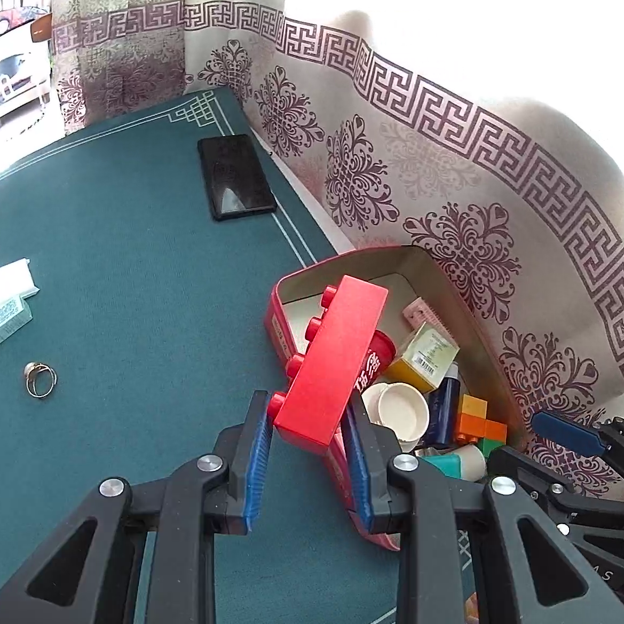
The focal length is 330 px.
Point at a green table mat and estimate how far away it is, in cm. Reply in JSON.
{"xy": [122, 281], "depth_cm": 29.9}
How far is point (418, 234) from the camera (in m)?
0.309
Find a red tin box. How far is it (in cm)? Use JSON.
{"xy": [279, 323], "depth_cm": 26.2}
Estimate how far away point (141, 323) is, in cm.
28.5
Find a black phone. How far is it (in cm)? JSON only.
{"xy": [235, 176], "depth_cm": 38.2}
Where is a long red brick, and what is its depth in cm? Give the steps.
Position in the image: (336, 361)
Edges: (306, 351), (358, 375)
Apparent span = √((358 - 306)² + (375 - 351)²) = 57 px
True span ≈ 1.9 cm
Depth = focal length · true span / apparent span = 330 · 1.9 / 57 = 11.0 cm
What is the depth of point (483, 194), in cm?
23.8
